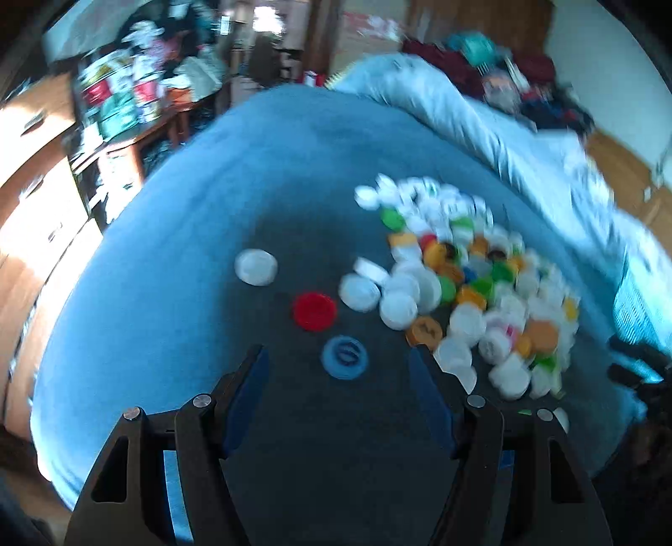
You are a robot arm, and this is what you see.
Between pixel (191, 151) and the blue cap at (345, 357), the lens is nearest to the blue cap at (345, 357).
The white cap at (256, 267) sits 21.3 cm from the camera.
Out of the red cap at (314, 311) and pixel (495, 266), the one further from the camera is pixel (495, 266).
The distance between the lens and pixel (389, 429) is 14.7 cm.
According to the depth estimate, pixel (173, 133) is 91.7 cm from the camera.
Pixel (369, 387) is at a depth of 16.6 cm.
